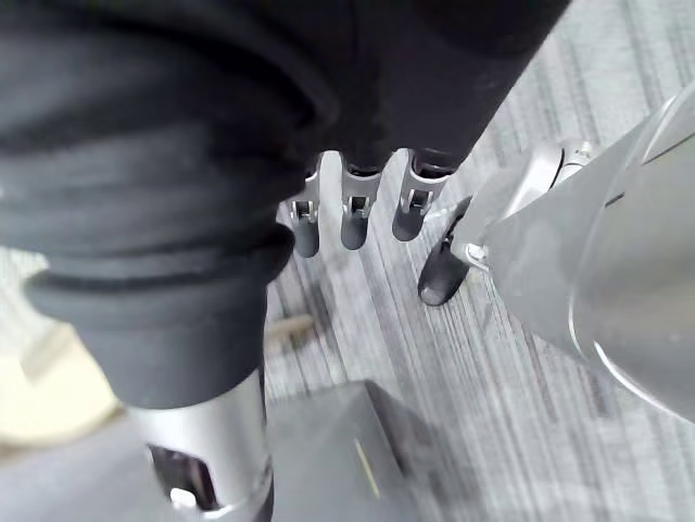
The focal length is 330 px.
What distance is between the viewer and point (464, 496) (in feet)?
2.022

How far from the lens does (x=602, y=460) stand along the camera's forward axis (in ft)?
1.749

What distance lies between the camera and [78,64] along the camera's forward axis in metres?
0.035

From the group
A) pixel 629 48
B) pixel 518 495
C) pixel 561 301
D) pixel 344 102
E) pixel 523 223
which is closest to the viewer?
pixel 344 102

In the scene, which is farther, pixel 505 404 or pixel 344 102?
pixel 505 404

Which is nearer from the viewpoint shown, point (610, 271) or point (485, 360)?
point (610, 271)

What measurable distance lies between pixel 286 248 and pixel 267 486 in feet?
0.198

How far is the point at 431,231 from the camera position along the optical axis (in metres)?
0.588

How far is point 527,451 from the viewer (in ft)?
1.874

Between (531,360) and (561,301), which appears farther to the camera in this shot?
(531,360)

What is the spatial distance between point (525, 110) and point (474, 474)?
63.0 cm

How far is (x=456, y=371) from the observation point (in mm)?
598

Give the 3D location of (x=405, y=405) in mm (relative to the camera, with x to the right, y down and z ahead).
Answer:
(131, 252, 637)

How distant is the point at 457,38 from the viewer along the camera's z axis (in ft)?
0.186

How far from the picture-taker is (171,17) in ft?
0.119

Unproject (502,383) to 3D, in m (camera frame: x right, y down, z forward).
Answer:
(0.286, 0.189, 0.574)

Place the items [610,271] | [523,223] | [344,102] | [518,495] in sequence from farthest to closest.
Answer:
[518,495], [523,223], [610,271], [344,102]

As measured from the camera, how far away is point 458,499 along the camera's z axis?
621 millimetres

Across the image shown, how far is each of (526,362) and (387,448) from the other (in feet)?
1.006

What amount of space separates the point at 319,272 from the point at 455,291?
0.859ft

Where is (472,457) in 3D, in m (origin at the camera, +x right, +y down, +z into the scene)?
(0.247, 0.334, 0.603)
